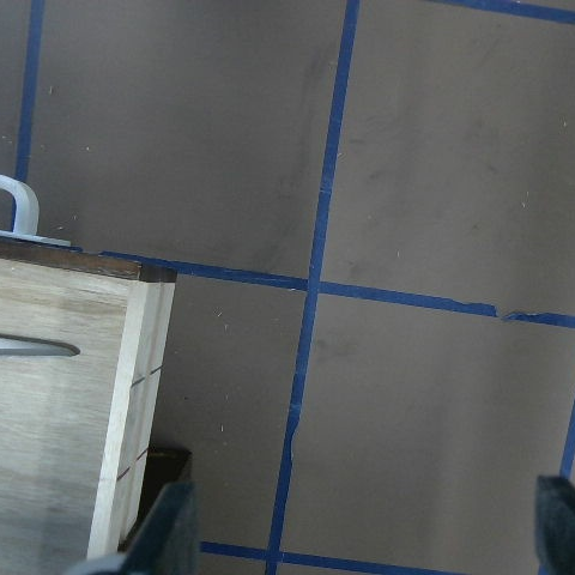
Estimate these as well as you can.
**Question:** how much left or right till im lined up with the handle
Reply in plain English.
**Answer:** My estimate is 6.9 inches to the left.

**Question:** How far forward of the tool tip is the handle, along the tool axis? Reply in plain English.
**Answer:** Approx. 6.0 inches.

